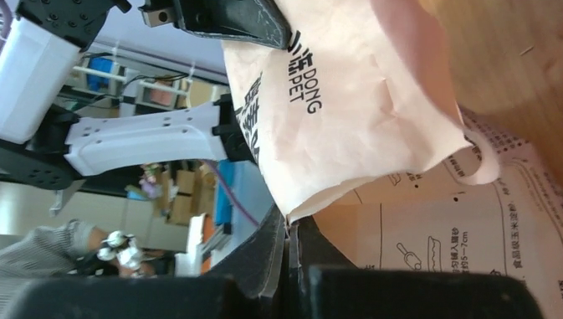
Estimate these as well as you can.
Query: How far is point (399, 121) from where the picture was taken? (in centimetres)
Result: 11.8
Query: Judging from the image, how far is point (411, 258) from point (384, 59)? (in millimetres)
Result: 77
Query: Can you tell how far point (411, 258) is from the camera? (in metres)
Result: 0.139
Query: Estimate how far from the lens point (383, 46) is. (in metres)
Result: 0.127
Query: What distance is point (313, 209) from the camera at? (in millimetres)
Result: 130
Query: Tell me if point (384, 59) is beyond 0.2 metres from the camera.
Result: nope
